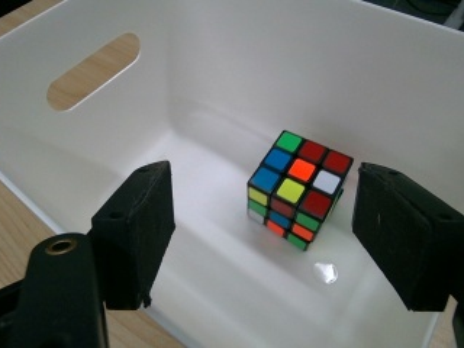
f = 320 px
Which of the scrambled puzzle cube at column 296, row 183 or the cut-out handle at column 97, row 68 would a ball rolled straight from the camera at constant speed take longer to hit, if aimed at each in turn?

The cut-out handle.

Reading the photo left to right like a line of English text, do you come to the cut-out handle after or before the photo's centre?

Before.

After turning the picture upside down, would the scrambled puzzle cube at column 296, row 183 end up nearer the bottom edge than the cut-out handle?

No.

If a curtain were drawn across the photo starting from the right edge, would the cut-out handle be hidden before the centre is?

No.

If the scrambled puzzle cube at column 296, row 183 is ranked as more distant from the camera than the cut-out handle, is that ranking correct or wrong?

Wrong.

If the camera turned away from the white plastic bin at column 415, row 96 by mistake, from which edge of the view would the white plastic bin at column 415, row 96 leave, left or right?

Right.

